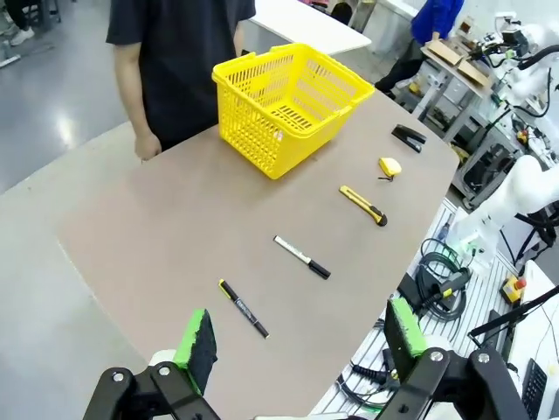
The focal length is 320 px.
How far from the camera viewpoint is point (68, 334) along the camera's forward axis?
43.73 inches

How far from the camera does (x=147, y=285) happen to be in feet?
1.706

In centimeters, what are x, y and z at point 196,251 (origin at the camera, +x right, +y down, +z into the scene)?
(-15.4, 7.3, 58.5)

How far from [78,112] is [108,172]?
680 mm

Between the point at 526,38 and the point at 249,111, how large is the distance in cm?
91.7

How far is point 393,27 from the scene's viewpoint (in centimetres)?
335.4

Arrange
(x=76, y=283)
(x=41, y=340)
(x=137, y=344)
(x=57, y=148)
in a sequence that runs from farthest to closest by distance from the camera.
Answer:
1. (x=57, y=148)
2. (x=76, y=283)
3. (x=41, y=340)
4. (x=137, y=344)

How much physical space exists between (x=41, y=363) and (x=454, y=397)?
154.1 centimetres

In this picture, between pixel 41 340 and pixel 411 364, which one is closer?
pixel 411 364

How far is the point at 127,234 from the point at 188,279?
0.149m

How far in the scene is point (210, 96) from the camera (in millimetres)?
856

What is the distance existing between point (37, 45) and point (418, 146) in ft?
11.323

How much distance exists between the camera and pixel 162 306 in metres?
0.508

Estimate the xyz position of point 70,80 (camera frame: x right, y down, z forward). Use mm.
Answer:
(-1693, -1081, 2020)

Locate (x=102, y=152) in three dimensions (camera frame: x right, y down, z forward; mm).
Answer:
(-1081, -371, 1719)

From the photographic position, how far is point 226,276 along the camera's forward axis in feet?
1.887

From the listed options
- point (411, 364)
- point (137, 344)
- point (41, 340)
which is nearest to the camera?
point (411, 364)

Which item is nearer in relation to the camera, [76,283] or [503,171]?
[76,283]

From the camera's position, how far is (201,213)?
0.633 meters

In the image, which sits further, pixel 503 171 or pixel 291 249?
pixel 503 171

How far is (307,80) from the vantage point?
2.764 feet

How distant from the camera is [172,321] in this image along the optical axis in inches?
19.64

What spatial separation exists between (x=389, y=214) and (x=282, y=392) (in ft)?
1.678
